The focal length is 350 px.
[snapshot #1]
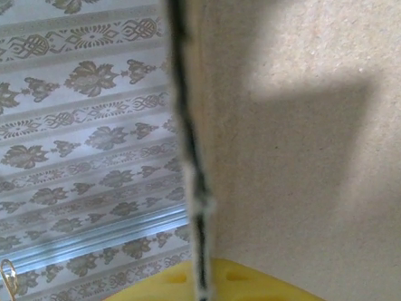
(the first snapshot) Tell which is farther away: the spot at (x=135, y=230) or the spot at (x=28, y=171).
The spot at (x=135, y=230).
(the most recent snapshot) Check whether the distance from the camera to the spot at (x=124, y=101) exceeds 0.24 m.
Yes.
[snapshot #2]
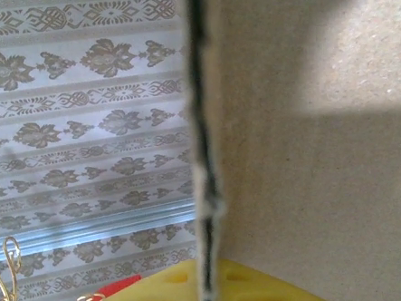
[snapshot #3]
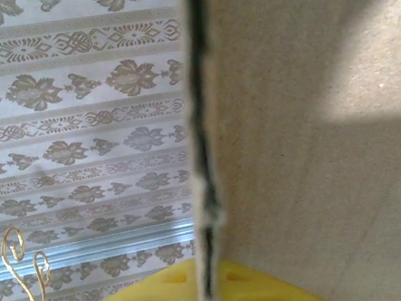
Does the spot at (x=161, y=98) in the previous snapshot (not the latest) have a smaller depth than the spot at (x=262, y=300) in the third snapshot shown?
No.
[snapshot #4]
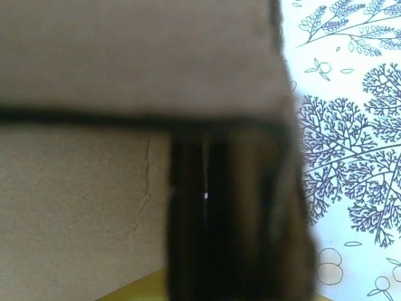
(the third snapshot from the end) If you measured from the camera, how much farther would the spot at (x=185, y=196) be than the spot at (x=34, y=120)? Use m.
Roughly 0.356 m.
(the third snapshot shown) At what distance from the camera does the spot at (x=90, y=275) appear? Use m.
Roughly 0.851 m.
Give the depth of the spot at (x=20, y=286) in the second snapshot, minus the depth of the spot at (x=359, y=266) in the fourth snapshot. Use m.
0.649 m.
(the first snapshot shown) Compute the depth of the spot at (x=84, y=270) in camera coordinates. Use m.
Roughly 0.851 m.
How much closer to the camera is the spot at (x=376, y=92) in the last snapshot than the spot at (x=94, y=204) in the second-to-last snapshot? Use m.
0.584 m.
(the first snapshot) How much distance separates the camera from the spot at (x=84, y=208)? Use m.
Roughly 0.780 m.
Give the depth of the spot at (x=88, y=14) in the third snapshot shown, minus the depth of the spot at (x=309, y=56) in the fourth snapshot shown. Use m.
0.236 m.
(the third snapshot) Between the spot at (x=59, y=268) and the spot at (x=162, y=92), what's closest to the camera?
The spot at (x=162, y=92).
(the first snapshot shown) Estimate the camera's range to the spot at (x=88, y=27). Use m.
Roughly 0.426 m.
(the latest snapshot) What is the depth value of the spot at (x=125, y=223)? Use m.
Roughly 0.146 m.
